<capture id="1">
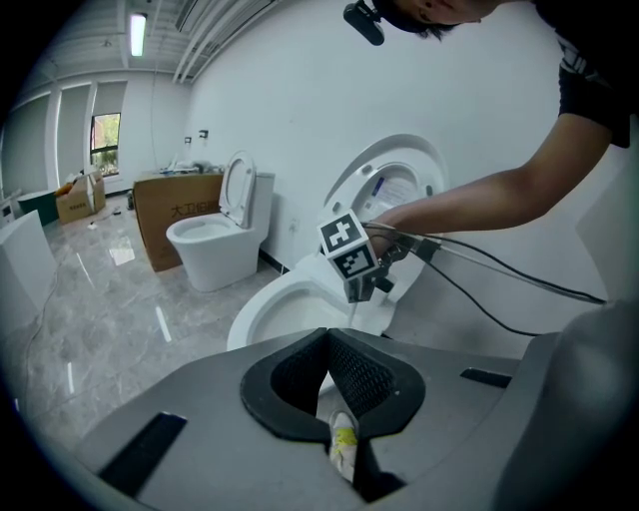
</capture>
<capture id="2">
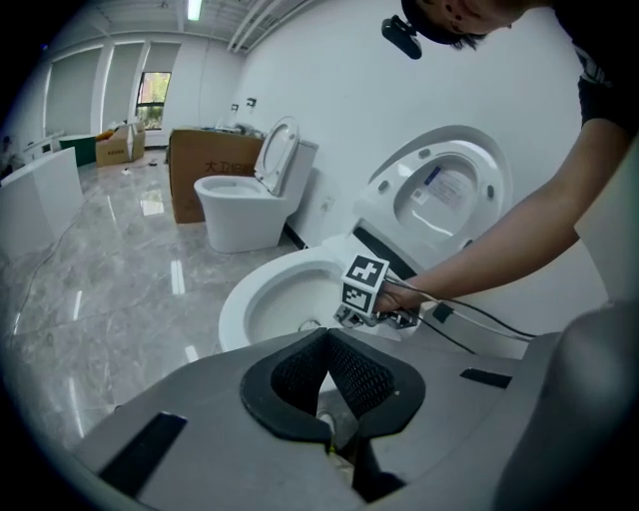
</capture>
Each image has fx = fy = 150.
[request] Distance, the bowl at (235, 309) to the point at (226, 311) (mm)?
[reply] About 21mm.
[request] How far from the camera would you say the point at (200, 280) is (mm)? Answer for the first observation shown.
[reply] About 763mm.
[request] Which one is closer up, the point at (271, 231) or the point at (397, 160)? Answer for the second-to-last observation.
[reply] The point at (397, 160).
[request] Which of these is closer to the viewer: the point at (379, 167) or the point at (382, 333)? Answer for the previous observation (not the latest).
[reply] The point at (379, 167).
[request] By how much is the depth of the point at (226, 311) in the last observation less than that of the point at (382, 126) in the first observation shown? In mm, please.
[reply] 247mm.
